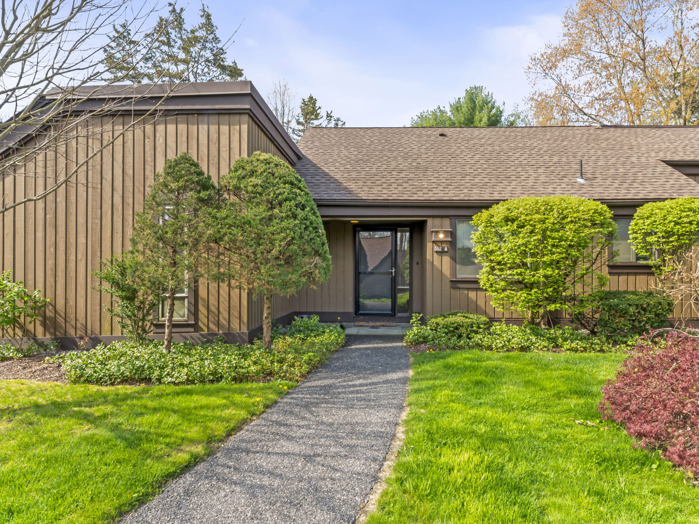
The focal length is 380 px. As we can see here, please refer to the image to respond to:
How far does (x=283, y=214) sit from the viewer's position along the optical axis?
215 inches

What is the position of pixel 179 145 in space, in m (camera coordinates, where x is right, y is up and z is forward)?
(-2.77, 1.93, 6.43)

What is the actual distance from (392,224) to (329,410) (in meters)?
5.92

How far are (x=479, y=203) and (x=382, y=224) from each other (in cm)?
239

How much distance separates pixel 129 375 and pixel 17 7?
3.87 meters

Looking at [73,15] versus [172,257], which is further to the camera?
[172,257]

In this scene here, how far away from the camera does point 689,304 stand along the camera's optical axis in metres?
7.33

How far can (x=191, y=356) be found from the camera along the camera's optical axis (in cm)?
535

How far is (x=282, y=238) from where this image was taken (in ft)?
17.8

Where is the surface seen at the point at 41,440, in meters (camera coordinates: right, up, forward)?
(-2.47, -1.44, 3.28)

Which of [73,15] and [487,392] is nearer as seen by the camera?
[73,15]

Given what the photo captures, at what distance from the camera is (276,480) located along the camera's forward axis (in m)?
2.66

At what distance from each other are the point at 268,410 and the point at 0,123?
325 centimetres

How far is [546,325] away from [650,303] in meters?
1.76

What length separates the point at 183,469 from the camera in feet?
9.26

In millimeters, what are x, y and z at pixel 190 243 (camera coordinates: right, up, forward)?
(-2152, 265, 5371)

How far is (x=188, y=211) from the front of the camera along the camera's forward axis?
5.47 metres

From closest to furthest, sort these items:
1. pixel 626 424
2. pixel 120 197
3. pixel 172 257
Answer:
1. pixel 626 424
2. pixel 172 257
3. pixel 120 197

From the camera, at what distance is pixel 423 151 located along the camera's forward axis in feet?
33.5

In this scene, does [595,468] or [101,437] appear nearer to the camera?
[595,468]

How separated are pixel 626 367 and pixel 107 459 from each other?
177 inches

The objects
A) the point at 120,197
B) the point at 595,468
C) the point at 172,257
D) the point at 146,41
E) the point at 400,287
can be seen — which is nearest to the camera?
the point at 595,468

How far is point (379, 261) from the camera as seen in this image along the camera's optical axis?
368 inches
